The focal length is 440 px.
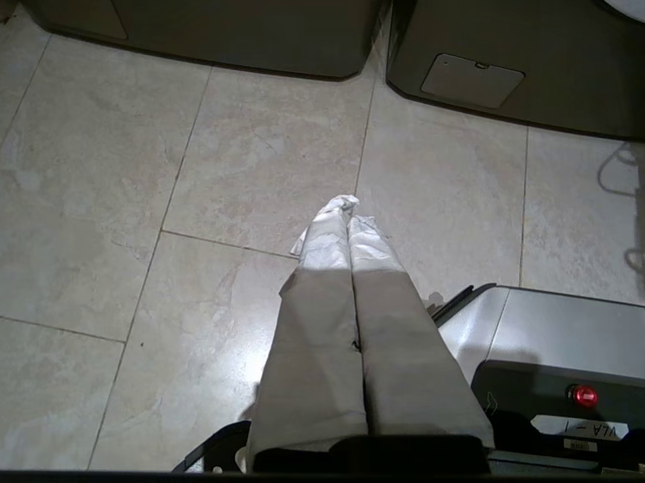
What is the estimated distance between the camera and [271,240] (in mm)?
810

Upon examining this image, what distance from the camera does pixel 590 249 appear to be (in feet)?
2.864

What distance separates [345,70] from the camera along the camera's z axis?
890 millimetres

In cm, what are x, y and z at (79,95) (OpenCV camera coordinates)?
(-49.1, -29.5, 85.8)

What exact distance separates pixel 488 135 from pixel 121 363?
840 millimetres

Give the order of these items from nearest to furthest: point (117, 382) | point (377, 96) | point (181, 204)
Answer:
point (117, 382), point (181, 204), point (377, 96)

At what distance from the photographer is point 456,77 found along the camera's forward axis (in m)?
0.841

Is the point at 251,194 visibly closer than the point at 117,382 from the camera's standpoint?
No

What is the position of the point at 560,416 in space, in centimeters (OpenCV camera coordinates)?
(28.6, 21.2, 52.7)

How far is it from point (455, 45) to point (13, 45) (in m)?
0.882

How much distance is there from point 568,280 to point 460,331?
1.419 feet

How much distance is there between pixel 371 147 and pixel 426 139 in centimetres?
12.1

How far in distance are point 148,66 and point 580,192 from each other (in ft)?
3.061

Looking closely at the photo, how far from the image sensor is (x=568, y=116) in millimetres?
896

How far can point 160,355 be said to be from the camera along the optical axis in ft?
2.393

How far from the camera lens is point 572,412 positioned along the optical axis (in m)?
0.529

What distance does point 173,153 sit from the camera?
841 millimetres

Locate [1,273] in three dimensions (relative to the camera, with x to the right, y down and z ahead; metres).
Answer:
(-0.568, 0.056, 0.740)

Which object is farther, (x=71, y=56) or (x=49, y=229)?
(x=71, y=56)

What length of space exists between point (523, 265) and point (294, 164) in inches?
19.03

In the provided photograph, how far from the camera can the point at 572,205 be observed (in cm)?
90.0

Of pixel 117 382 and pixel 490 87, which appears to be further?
pixel 490 87

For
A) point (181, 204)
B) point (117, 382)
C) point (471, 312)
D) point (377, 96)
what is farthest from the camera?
point (377, 96)
